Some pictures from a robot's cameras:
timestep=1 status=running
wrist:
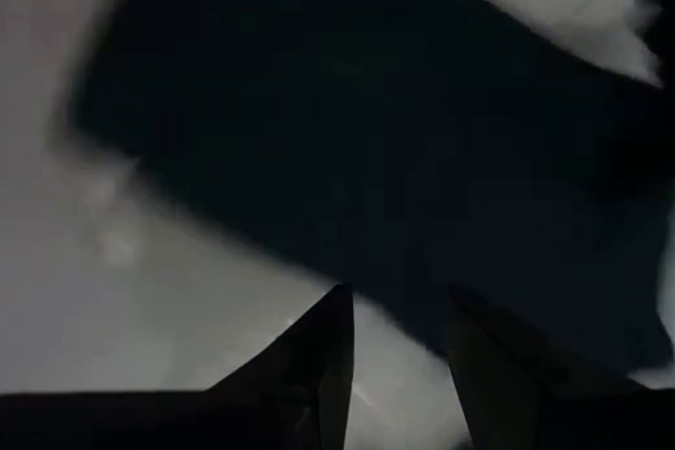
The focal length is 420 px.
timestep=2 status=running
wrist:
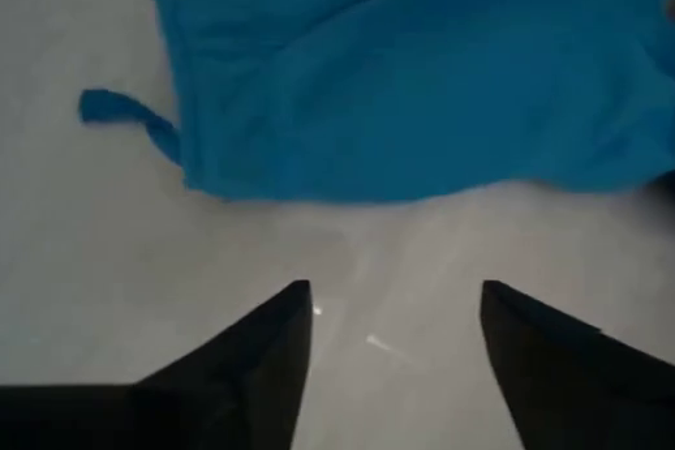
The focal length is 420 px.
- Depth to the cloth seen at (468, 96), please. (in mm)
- 211 mm
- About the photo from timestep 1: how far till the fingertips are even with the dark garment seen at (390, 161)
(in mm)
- 120 mm
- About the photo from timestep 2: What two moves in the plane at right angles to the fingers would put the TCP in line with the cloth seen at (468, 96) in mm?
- 40 mm to the right, 46 mm up
